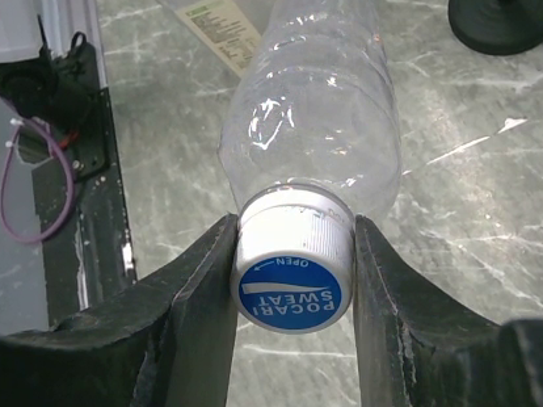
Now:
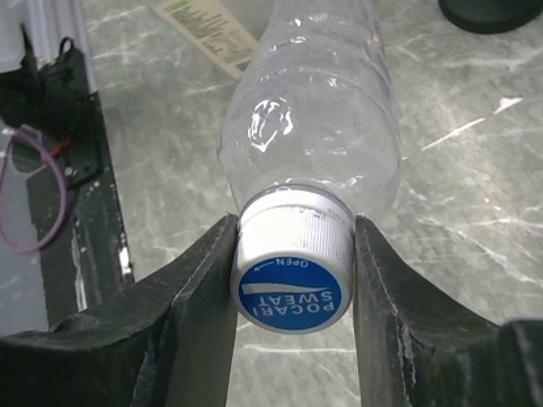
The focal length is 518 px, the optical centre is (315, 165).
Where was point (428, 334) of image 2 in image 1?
on the gripper
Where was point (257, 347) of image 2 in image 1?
[256, 347]
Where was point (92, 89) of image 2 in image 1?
[102, 85]
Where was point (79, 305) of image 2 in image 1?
[80, 297]
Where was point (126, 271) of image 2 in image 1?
[129, 266]
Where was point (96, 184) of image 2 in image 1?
[102, 179]
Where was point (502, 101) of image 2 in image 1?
[507, 121]
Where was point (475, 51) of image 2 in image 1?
[483, 71]
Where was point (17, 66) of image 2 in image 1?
[36, 55]
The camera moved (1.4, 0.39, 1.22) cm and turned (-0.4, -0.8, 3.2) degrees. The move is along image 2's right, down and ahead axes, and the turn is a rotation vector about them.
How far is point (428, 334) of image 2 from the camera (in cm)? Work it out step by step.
Same point in image 1: it moves with the camera, so can't triangulate
Depth ≈ 6.9 cm
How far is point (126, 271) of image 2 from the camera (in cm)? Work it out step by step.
Same point in image 1: (129, 266)
Lens distortion: small
Without the rotation = (129, 266) rotated by (0.4, 0.8, -3.2) degrees = (143, 272)
Shift in x = 143 - 126 = 17 px
Pixels from centre = 143 - 315 = -172 px
Depth = (focal length · move right - pixels from centre · move ahead) / shift = (518 · 1.4 - (-172) · 1.22) / 17 = (725.2 - (-209.84)) / 17 = 935.04 / 17 = 55.0 cm
